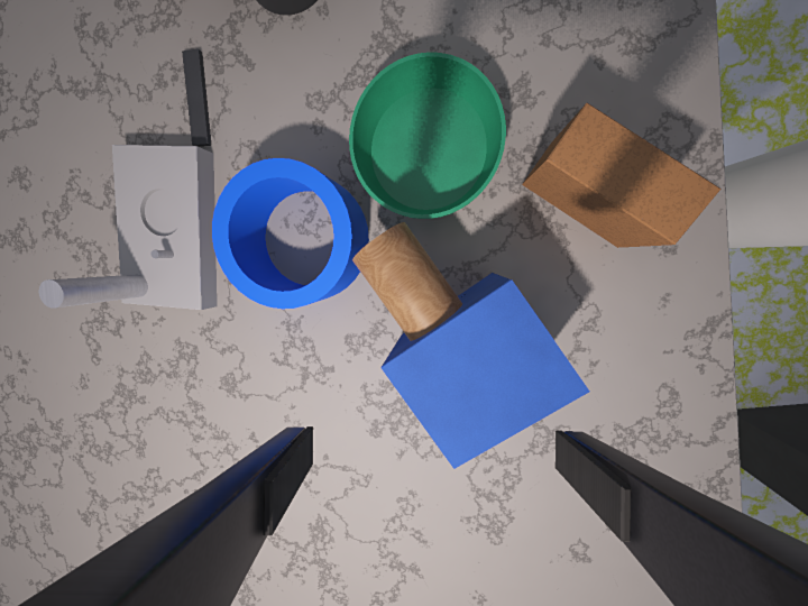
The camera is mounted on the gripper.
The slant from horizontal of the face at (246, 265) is 89°.
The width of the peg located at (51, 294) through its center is 0.7 in.
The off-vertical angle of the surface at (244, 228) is 0°.
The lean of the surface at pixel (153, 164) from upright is 90°.
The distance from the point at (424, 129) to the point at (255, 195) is 5.2 in.
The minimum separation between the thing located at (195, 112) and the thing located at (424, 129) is 5.0 in.
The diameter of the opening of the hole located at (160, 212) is 1.5 in.
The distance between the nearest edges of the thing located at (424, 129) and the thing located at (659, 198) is 0.9 in.
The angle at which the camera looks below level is 79°.
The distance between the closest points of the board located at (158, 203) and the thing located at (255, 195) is 1.3 in.
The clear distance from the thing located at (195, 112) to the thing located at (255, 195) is 2.4 in.
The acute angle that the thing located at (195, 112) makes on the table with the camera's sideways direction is 88°.
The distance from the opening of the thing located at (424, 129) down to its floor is 1.0 in.
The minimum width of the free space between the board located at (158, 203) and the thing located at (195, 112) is 0.2 in.
